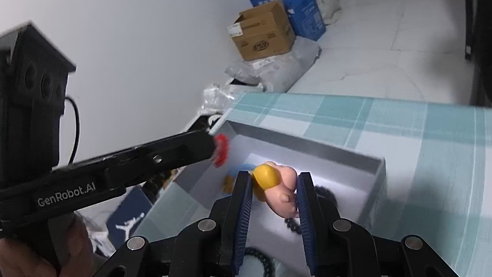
Q1. teleop here, will the box seen at (263, 32) fit between the pads at 0.72 metres open?
A1. yes

Q2. In this picture, how far from the camera is the white plastic bag seen at (278, 74)?
A2. Looks like 1.072 metres.

